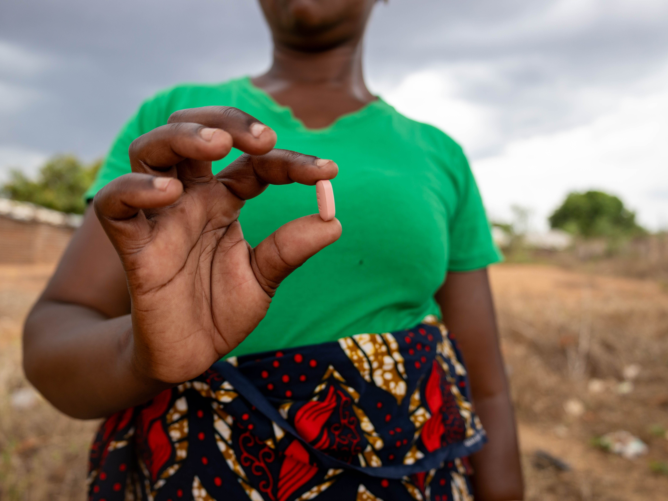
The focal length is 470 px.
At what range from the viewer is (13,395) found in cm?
338

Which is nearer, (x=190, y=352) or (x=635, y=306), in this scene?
(x=190, y=352)

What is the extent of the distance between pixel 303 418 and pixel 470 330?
2.10 ft

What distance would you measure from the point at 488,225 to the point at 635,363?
4.18 meters

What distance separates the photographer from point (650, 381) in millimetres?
4331

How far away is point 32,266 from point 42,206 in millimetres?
6398

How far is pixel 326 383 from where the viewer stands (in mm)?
906

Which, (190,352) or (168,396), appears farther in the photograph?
(168,396)

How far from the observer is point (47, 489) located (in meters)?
2.24

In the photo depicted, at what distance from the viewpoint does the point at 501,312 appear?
217 inches

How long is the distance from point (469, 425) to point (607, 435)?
3.32 m

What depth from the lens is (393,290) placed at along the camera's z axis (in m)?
1.05

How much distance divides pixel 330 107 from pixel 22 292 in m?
9.24

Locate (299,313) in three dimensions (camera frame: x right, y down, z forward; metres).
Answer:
(-0.07, 0.13, 0.97)

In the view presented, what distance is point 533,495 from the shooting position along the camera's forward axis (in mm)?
2788

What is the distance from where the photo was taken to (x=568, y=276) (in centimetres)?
1014

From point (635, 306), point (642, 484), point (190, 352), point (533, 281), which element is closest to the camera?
point (190, 352)

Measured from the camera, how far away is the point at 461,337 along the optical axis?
52.3 inches

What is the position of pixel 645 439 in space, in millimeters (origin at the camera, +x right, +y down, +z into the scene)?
(2342, 1423, 3601)

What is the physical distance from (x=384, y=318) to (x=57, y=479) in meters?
2.29

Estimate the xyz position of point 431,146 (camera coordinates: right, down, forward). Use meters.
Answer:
(0.24, -0.26, 1.19)

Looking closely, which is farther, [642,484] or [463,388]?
[642,484]

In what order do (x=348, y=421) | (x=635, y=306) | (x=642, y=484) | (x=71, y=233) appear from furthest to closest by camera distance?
(x=71, y=233)
(x=635, y=306)
(x=642, y=484)
(x=348, y=421)
